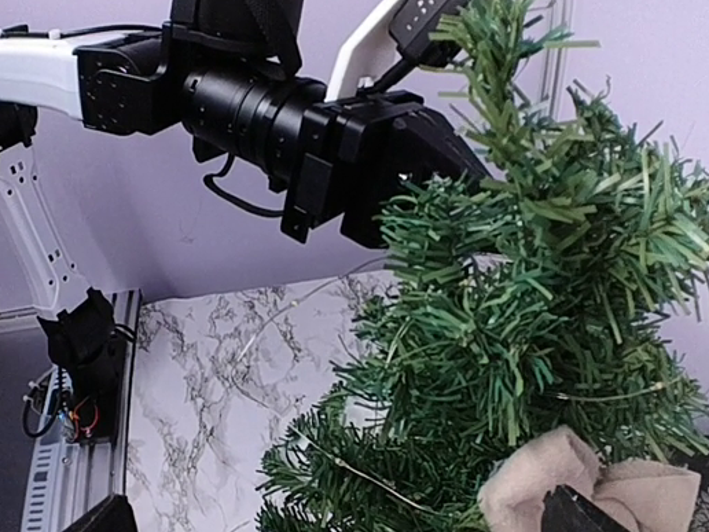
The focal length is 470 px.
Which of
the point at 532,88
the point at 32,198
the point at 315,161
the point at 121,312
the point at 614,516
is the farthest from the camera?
the point at 532,88

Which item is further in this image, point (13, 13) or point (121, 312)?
point (121, 312)

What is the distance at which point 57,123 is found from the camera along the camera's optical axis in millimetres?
575

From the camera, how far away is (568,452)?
12.2 centimetres

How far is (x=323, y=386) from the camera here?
0.587 m

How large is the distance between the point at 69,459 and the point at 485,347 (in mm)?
541

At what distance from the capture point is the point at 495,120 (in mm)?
109

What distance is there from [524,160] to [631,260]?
0.043 meters

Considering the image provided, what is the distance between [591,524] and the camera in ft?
0.240

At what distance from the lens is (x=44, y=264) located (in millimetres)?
434

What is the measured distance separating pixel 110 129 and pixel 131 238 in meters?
0.481

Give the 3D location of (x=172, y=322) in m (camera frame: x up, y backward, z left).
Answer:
(-0.085, -0.685, 0.278)

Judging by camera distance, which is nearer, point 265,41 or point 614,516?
point 614,516

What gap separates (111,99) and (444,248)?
0.746ft

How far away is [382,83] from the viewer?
0.212m

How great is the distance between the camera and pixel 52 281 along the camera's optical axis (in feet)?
1.462

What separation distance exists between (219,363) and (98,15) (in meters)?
0.510

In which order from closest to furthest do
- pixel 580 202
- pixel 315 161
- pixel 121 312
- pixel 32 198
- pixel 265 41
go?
pixel 580 202, pixel 315 161, pixel 265 41, pixel 32 198, pixel 121 312

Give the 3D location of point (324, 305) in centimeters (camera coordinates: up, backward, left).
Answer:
(-6.2, -73.0, 4.6)

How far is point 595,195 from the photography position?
0.114 metres

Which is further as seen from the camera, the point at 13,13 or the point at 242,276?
the point at 242,276

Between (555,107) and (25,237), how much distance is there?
2.758ft

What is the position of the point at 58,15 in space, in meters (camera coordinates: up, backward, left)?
(0.345, -0.493, 0.396)
